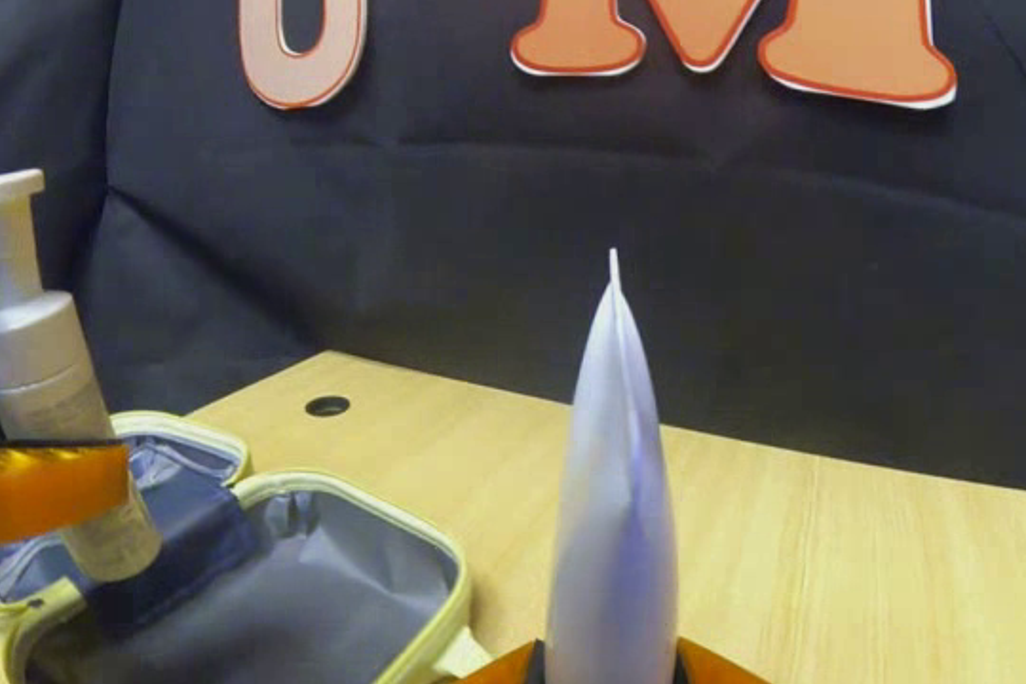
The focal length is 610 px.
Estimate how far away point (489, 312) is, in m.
0.630
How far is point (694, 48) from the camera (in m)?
0.410
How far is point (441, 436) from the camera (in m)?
0.608
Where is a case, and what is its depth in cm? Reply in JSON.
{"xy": [266, 622], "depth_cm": 34.9}
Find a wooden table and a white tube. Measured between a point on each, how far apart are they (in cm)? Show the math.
Wooden table: pixel (931, 631), depth ~ 36.8 cm
White tube: pixel (608, 517), depth ~ 9.9 cm
Offset in the image plane ~ 30.8 cm
Depth offset = 36.8 - 9.9 = 26.9 cm
Distance = sqrt(offset in the image plane**2 + depth offset**2) = sqrt(30.8**2 + 26.9**2) = 40.9 cm
